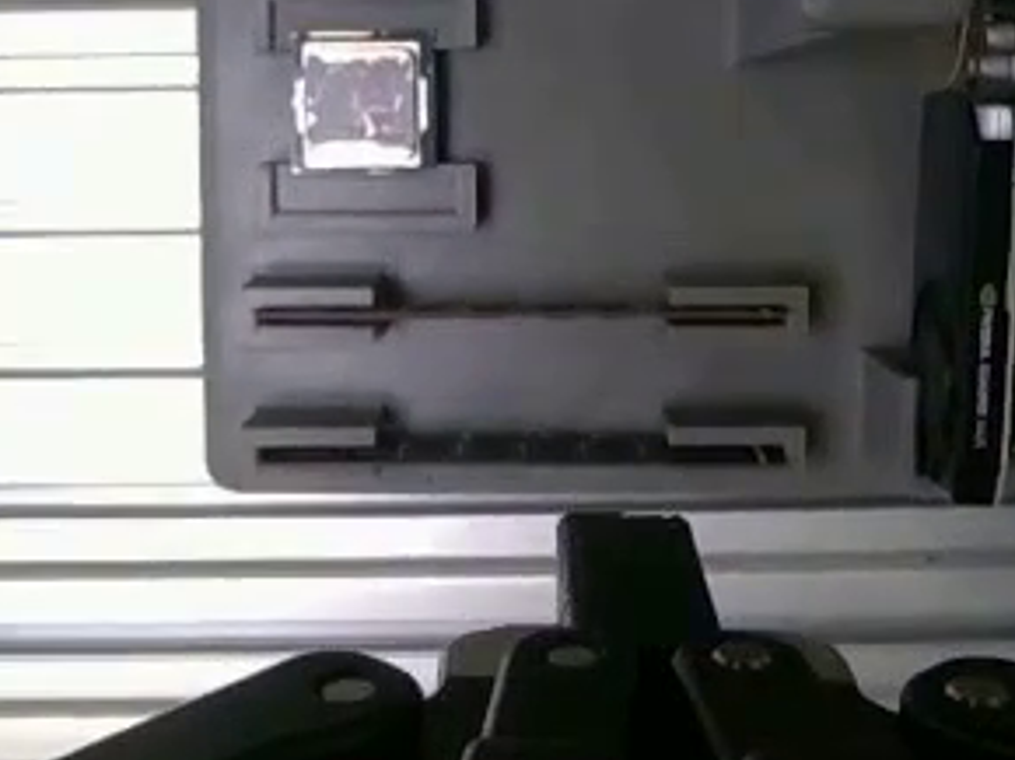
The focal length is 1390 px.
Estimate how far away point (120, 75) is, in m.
0.372
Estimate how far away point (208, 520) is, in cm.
38.0
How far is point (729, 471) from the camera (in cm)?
35.4
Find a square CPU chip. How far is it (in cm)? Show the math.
Pixel: (362, 89)
Endpoints: (292, 101), (428, 101)
Span in the image = 428 - 292 = 136 px
True span: about 3.5 cm
Depth = focal length * true span / span in the image = 1390 * 3.5 / 136 = 35.8 cm
